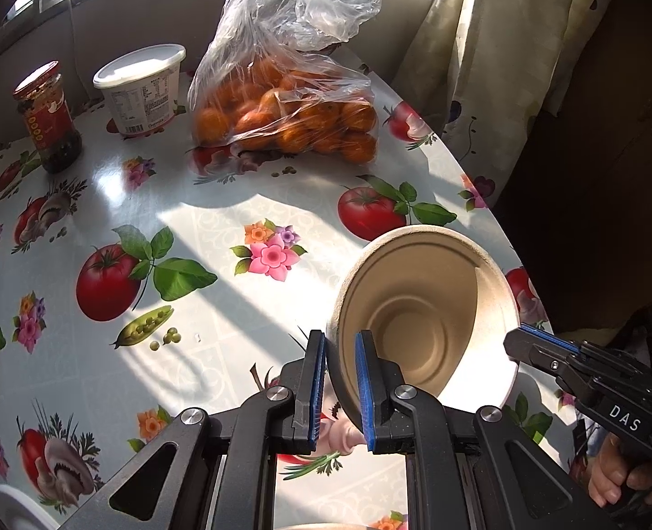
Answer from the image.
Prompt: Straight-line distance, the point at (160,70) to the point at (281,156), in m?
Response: 0.174 meters.

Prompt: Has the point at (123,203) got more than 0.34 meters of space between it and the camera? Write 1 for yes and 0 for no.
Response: 0

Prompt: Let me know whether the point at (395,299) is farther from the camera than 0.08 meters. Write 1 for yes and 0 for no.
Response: 1

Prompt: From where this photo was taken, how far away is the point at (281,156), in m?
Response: 0.277 meters.

